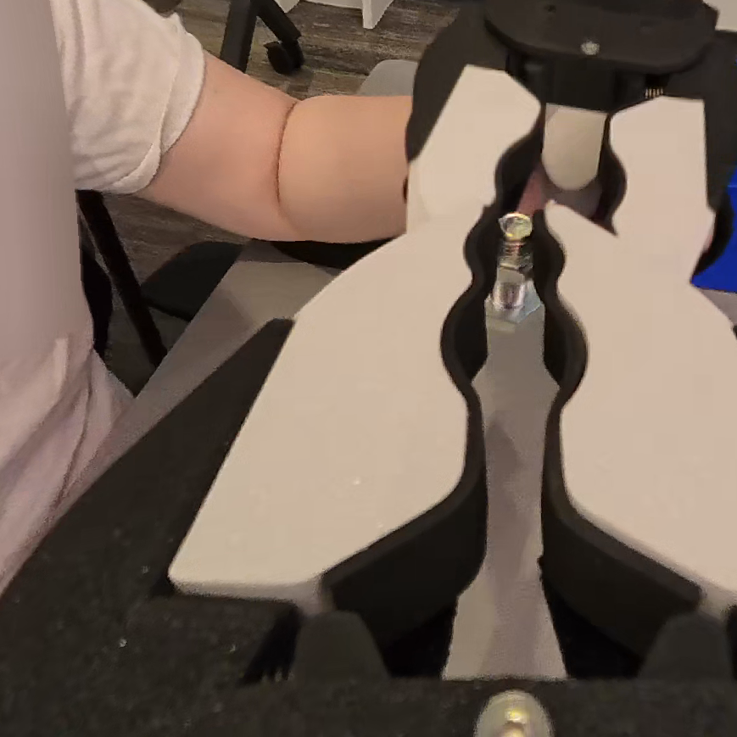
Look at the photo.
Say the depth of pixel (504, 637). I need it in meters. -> About 0.333 metres
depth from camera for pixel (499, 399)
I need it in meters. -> About 0.421 metres
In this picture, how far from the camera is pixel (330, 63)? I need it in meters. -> About 2.316 metres
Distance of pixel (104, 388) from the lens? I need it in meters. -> About 0.489 metres
